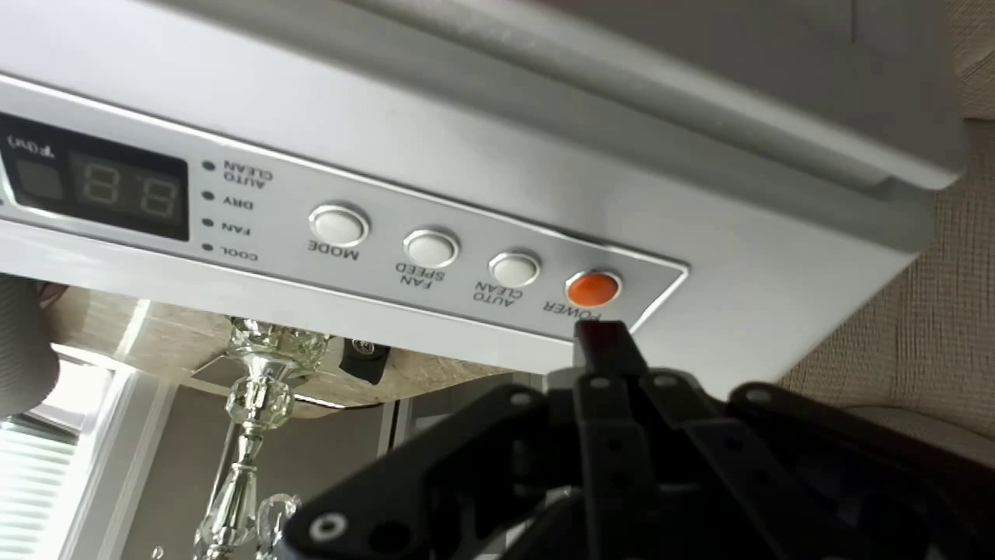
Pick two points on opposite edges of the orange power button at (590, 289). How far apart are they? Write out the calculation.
Actual size ≈ 1.7 cm
Opposite edges: (565, 289), (621, 289)
Apparent size = 621 - 565 = 56 px
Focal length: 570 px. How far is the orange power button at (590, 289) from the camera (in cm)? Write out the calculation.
Depth = focal length * actual size / apparent size = 570 * 1.7 / 56 = 17.3 cm
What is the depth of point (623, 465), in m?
0.092
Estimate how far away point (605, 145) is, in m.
0.140
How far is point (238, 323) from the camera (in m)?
0.654
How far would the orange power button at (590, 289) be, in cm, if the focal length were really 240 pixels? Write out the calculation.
Depth = focal length * actual size / apparent size = 240 * 1.7 / 56 = 7.3 cm
